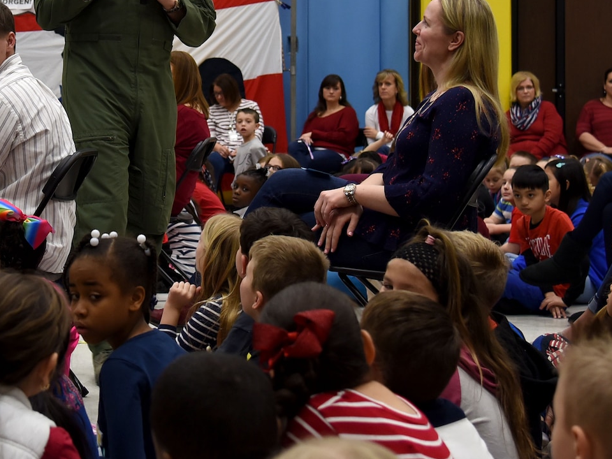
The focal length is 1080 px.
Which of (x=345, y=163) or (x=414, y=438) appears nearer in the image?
(x=414, y=438)

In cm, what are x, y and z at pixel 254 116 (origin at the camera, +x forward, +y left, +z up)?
(754, 36, 79)

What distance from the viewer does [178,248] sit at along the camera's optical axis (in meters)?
4.38

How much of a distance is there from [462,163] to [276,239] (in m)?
0.68

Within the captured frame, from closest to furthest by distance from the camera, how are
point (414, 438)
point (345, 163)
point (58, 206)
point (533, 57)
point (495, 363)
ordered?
point (414, 438)
point (495, 363)
point (58, 206)
point (345, 163)
point (533, 57)

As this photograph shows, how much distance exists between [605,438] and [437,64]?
189cm

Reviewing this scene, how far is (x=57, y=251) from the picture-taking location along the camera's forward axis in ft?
10.6

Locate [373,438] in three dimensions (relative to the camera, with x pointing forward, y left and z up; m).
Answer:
(1.58, -0.10, -0.30)

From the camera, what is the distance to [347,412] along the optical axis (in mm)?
1595

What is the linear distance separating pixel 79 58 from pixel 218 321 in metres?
1.20

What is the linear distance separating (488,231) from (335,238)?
2.49m

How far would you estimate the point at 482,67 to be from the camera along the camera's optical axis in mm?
2983

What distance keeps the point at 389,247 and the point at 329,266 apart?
206mm

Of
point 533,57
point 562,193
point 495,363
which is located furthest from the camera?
point 533,57

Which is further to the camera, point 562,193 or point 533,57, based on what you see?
point 533,57

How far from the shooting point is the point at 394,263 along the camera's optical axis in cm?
247

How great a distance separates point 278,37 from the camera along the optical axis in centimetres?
854

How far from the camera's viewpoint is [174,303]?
9.83ft

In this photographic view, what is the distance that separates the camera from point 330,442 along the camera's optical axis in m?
1.12

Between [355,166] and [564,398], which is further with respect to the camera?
[355,166]

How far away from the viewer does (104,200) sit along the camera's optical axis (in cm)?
349

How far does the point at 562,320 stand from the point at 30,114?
2544mm

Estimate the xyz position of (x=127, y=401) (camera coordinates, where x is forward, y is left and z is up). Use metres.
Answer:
(2.18, 0.35, -0.34)
